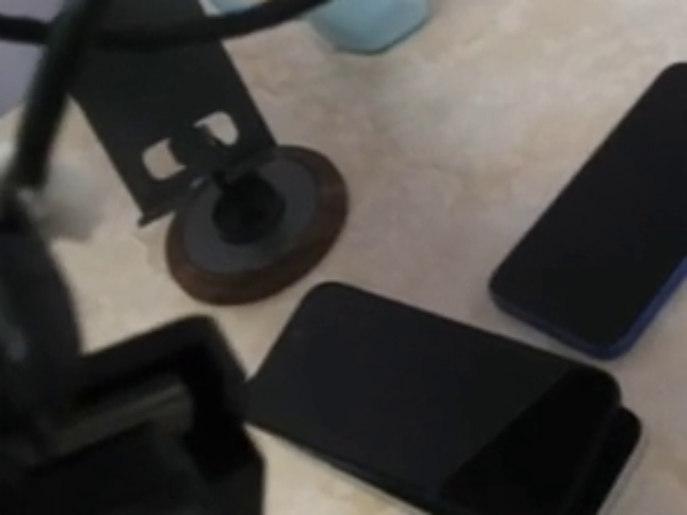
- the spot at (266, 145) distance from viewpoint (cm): 52
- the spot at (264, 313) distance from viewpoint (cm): 54
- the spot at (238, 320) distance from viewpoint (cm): 54
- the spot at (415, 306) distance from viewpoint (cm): 51
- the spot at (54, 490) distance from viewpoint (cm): 17
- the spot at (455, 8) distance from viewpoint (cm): 62
